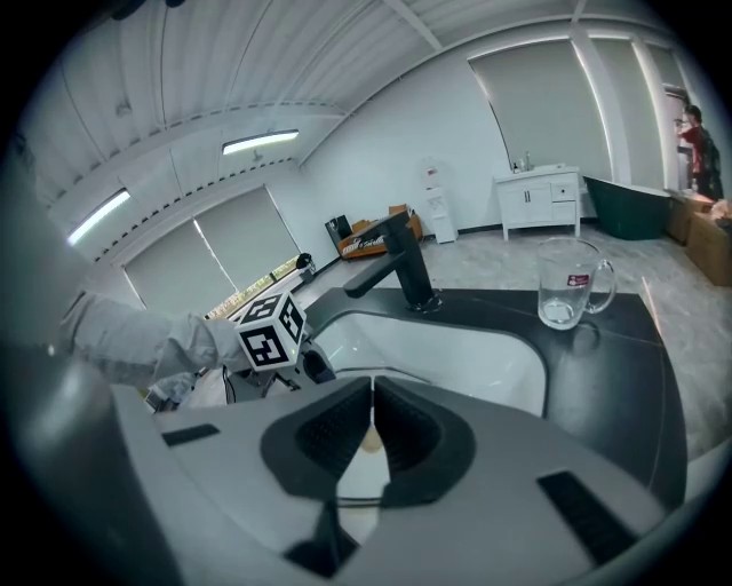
Q1. Pixel column 438, row 208 is how far from the camera? I need it in centimetres. Leave out the unit.
A1. 237

Q2. Which is farther from the spot the photo was taken from, pixel column 437, row 196 or pixel column 515, row 343?
A2. pixel column 437, row 196

Q3. Depth comparison between pixel column 440, row 206 and pixel column 305, row 224: which is farther?
A3. pixel column 305, row 224

Q4. distance from camera to pixel column 368, row 184? I need it in centimetres. Leave out the unit.
A4. 298

